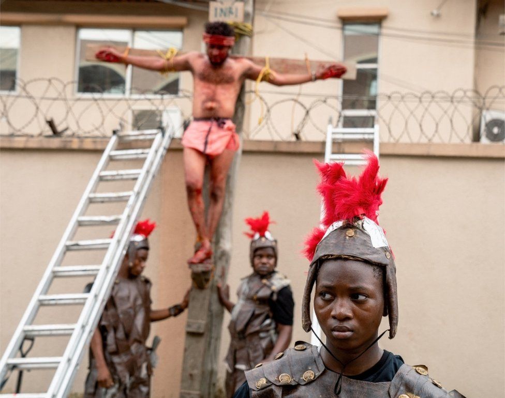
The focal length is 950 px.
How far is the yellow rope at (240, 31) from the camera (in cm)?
792.2
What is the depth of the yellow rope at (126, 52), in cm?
780.9
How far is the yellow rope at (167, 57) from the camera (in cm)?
773.8
